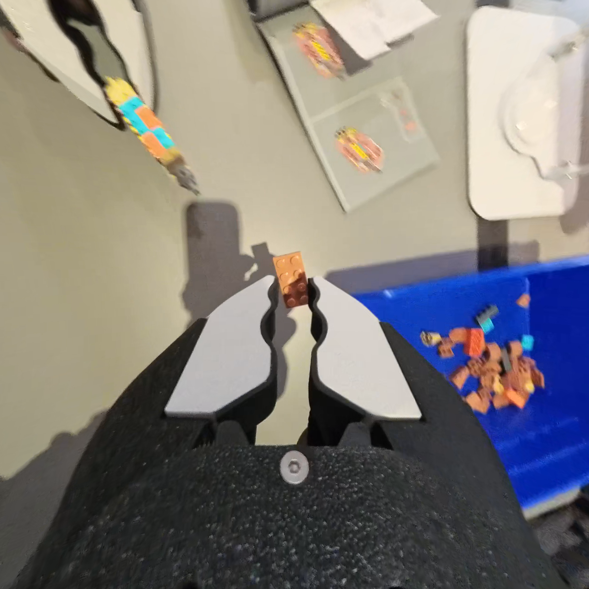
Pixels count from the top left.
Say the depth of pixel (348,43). 22.0 cm
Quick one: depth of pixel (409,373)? 7.6 cm
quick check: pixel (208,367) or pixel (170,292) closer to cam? Pixel (208,367)
